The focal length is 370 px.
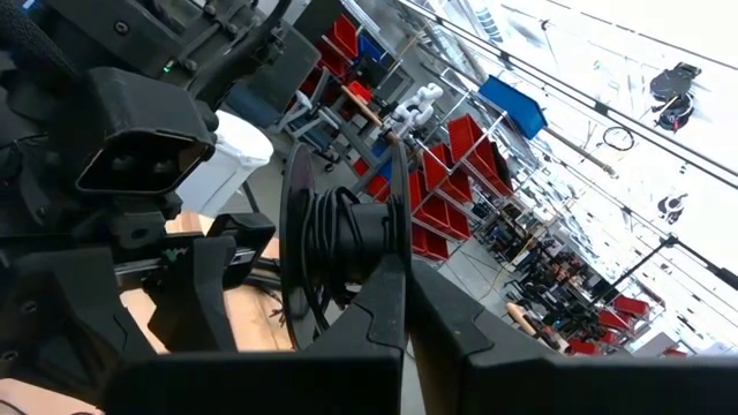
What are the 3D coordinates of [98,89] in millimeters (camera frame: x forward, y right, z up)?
(149, -110, 49)

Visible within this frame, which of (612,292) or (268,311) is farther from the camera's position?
(612,292)

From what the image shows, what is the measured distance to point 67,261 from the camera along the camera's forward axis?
132 millimetres

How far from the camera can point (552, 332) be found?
7.655 ft

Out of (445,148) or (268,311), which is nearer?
(268,311)

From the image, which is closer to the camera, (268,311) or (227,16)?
(227,16)

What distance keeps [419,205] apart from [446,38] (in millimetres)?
2849

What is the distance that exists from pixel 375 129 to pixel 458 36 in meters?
1.979

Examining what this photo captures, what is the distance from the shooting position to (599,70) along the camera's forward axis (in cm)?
392.5

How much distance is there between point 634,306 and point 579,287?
544 mm

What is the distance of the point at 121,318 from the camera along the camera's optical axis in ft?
0.458

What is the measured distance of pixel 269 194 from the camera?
121.24 inches

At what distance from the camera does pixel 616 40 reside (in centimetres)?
367.6

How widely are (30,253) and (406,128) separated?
3.540 metres

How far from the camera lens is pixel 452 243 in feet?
13.275

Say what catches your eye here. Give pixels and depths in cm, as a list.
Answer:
- small black disc (336, 247): 11.7 cm

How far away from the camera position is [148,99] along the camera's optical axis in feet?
0.516

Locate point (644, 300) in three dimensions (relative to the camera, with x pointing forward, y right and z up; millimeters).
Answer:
(3859, 2857, -948)
